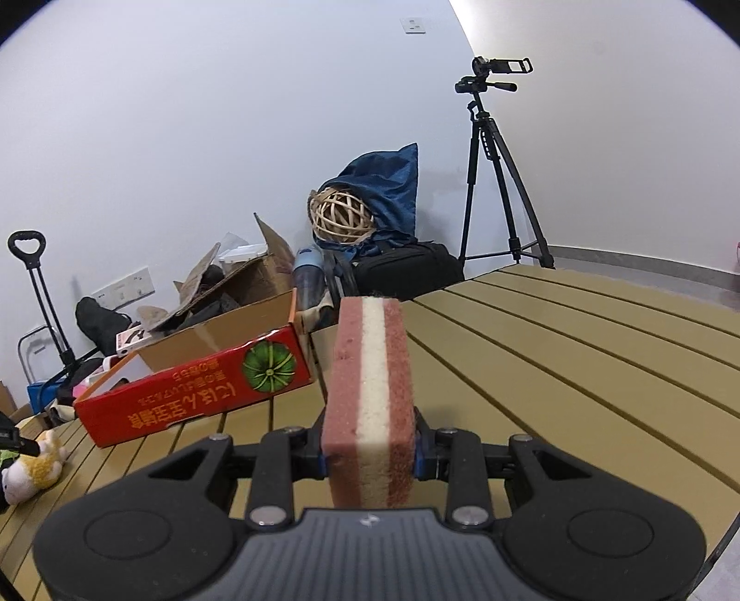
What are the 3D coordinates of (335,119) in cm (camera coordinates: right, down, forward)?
(-12.5, -73.1, 100.4)

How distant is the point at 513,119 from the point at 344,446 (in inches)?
100.85

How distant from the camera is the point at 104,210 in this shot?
2.879 feet

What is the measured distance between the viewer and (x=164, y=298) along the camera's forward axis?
1.02m

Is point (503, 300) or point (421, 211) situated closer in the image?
point (503, 300)

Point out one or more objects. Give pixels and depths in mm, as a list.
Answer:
- box [194,393]: 346 mm

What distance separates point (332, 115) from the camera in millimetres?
999

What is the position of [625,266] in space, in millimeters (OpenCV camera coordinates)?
(1615, -424, 1723)

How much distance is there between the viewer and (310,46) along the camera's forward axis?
901mm

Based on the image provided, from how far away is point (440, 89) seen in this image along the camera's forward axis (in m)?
1.05

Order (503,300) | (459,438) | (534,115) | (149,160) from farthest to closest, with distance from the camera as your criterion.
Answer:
(534,115)
(149,160)
(503,300)
(459,438)

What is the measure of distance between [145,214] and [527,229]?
1419 mm

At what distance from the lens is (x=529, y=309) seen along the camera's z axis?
15.55 inches

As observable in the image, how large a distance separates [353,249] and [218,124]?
0.66 m

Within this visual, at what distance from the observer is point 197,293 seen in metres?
0.71

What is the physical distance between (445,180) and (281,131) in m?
0.60

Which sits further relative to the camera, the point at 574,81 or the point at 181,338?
the point at 574,81

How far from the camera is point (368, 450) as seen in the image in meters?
0.10
